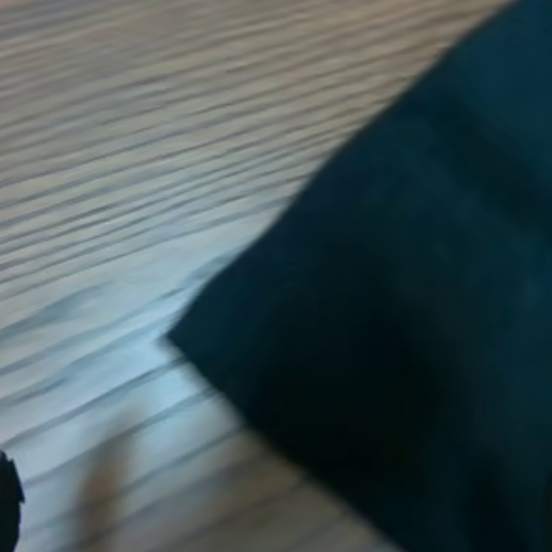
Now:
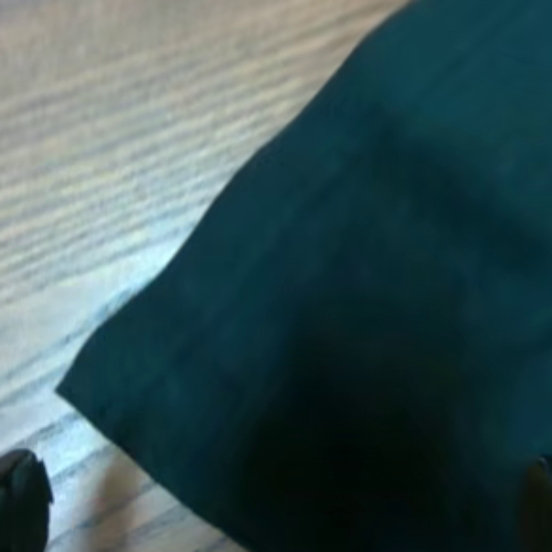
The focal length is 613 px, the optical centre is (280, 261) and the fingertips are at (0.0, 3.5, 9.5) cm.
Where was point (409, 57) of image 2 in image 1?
[488, 62]
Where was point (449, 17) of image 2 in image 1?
[519, 32]
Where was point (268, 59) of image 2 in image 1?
[356, 55]
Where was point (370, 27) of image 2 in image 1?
[449, 34]
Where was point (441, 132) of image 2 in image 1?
[513, 131]
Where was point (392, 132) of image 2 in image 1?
[470, 128]
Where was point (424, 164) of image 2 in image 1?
[497, 159]
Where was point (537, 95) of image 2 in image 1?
out of view
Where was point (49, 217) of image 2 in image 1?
[153, 185]
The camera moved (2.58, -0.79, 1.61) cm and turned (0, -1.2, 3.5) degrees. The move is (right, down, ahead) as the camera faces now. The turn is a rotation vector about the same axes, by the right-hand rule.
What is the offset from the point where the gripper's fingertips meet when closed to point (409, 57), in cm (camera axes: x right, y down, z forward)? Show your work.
Match in image 1: (488, 62)
Lens distortion: small
With the camera's turn undone = (488, 62) rotated by (0, 1.2, -3.5) degrees = (490, 48)
Parallax in x = 490 - 409 = 81 px
Pixels from centre = 490 - 280 = 210 px
Depth = (focal length × move right - pixels from centre × move ahead) / parallax = (613 × 2.58 - 210 × 1.61) / 81 = (1581.54 - 338.1) / 81 = 1243.44 / 81 = 15.4 cm
Right of the camera = (x - centre x) × depth / focal length = (409 - 280) × 15.4 / 613 = 3.2 cm
Down from the camera = (y - centre y) × depth / focal length = (57 - 261) × 15.4 / 613 = -5.1 cm
Offset = (right, down, depth) - fingertips = (3.2, -5.1, 15.4) - (0.0, 3.5, 9.5) = (3.2, -8.6, 5.9) cm
Between the fingers? no
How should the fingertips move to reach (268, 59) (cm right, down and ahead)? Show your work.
Match in image 1: (356, 55)
Lens distortion: small
With the camera's turn undone = (356, 55) rotated by (0, 1.2, -3.5) degrees = (356, 50)
Parallax in x = 356 - 268 = 88 px
Pixels from centre = 356 - 280 = 76 px
Depth = (focal length × move right - pixels from centre × move ahead) / parallax = (613 × 2.58 - 76 × 1.61) / 88 = (1581.54 - 122.36) / 88 = 1459.18 / 88 = 16.6 cm
Right of the camera = (x - centre x) × depth / focal length = (268 - 280) × 16.6 / 613 = -0.3 cm
Down from the camera = (y - centre y) × depth / focal length = (59 - 261) × 16.6 / 613 = -5.5 cm
Offset = (right, down, depth) - fingertips = (-0.3, -5.5, 16.6) - (0.0, 3.5, 9.5) = (-0.3, -9.0, 7.1) cm
Between the fingers? no
